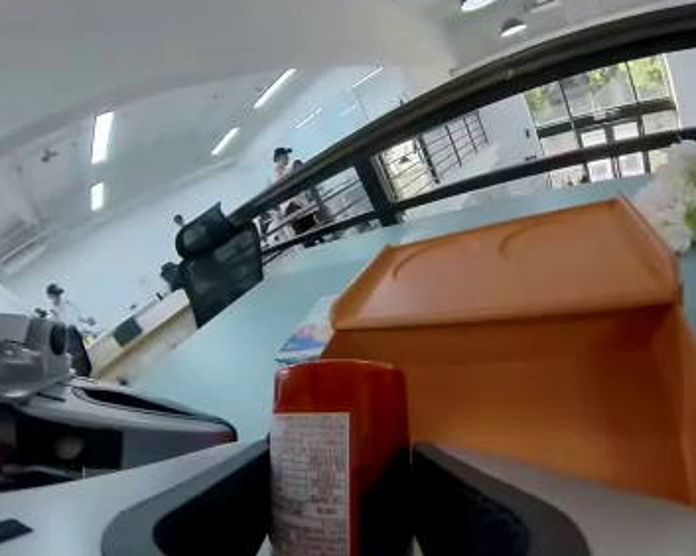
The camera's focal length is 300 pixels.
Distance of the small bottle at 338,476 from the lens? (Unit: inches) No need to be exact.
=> 3 in.
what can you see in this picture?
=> there's a red container with a white label, an orange open box, black gripper fingers, a mesh office chair, white flowers, a black railing, and some people in the background.
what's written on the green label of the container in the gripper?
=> the label is white, not green
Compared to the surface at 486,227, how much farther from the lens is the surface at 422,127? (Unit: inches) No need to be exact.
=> 15 in.
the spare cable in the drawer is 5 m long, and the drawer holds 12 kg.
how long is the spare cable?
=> the spare cable is 5 m long.
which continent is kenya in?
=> africa
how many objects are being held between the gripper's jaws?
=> just one
